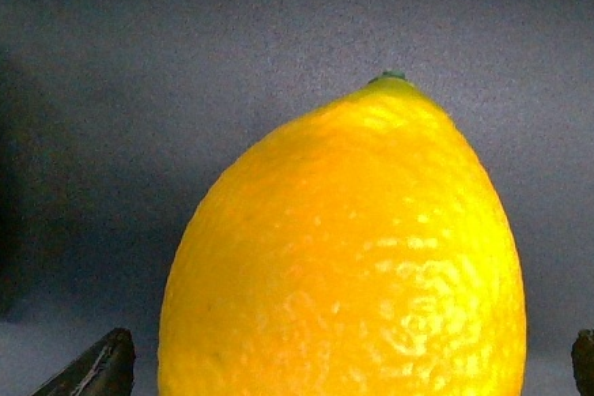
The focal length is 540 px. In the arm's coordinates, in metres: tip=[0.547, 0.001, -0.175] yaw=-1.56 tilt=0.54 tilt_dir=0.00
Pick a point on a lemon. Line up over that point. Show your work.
Lemon: pixel (347, 319)
Spot straight below the gripper: (347, 350)
Offset right in the image ≈ -0.003 m
Offset up in the image ≈ 0.011 m
Image right, in the arm's axes = (cos(yaw), sin(yaw)) = (cos(-1.56), sin(-1.56)) = (0.011, -1.000)
Image up, in the arm's axes = (-sin(yaw), cos(yaw)) = (1.000, 0.011)
Move = offset right · image right + offset up · image up = -0.003 · (0.011, -1.000) + 0.011 · (1.000, 0.011) = (0.011, 0.003) m
New position = tip + move = (0.547, 0.001) + (0.011, 0.003) = (0.558, 0.004) m
Length of the move = √(0.011² + 0.003²) = 0.011 m
Lined up already (within 0.02 m)? 0.011 < 0.02, so yes
